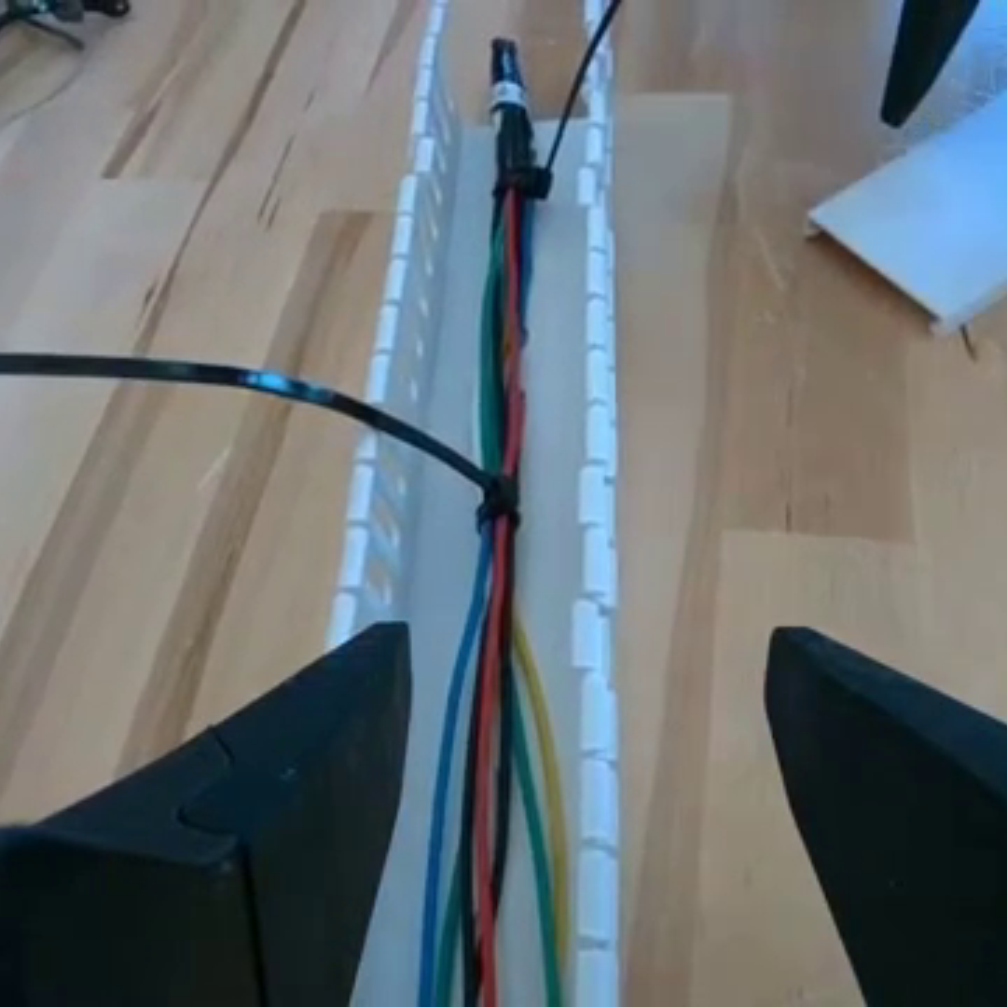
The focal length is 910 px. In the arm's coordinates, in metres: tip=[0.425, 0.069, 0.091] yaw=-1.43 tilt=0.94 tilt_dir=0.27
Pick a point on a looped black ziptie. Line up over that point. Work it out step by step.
Looped black ziptie: pixel (499, 504)
Spot straight below the gripper: (639, 854)
Error right in the picture ~ -0.028 m
Error up in the picture ~ 0.083 m
Picture right, in the arm's axes = (cos(yaw), sin(yaw)) = (cos(-1.43), sin(-1.43)) = (0.140, -0.990)
Picture up, in the arm's axes = (-sin(yaw), cos(yaw)) = (0.990, 0.140)
Move = error right * picture right + error up * picture up = -0.028 * (0.140, -0.990) + 0.083 * (0.990, 0.140) = (0.078, 0.039) m
New position = tip + move = (0.425, 0.069) + (0.078, 0.039) = (0.503, 0.108) m
Length of the move = sqrt(0.078**2 + 0.039**2) = 0.087 m
Lined up before moving (within 0.02 m)? 0.087 >= 0.02, so no
